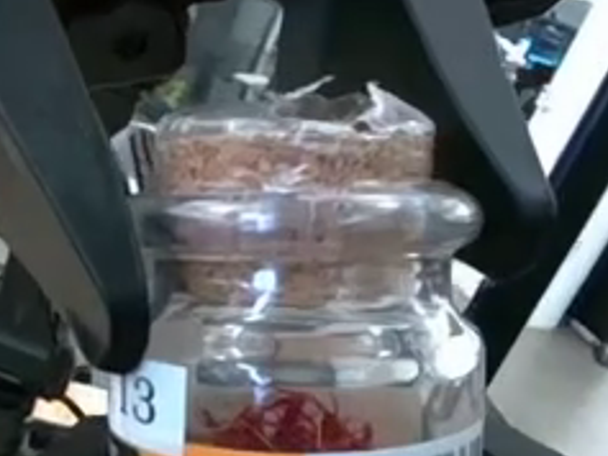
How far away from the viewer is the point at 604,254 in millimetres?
4480

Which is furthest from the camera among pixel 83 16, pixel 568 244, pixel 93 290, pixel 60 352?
pixel 568 244

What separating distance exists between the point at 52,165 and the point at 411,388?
0.038m

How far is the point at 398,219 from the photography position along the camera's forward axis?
3.01 inches

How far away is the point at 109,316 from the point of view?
71mm

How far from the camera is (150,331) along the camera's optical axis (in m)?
0.073

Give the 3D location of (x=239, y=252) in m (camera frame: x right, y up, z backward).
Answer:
(-0.006, -0.002, -0.074)

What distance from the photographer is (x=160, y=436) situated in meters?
0.075

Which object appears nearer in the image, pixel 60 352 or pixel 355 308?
pixel 355 308

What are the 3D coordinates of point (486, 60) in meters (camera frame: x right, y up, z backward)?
(0.020, 0.018, -0.097)

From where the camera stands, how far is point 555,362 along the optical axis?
421.2 centimetres

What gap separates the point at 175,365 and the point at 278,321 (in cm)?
1.0

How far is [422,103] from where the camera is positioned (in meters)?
0.098

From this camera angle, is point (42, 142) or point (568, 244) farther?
point (568, 244)

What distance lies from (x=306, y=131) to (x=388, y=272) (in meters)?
0.015

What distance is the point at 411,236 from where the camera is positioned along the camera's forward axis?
7.7 centimetres

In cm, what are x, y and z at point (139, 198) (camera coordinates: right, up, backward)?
(-1.6, 0.3, -8.0)

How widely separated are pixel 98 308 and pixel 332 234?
0.071ft

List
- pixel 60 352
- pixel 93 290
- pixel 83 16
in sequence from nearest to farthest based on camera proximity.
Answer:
pixel 93 290
pixel 83 16
pixel 60 352

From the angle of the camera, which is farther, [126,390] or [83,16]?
[83,16]

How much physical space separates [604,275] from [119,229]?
468.4 centimetres

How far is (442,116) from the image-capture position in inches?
3.72

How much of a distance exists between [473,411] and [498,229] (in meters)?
0.020
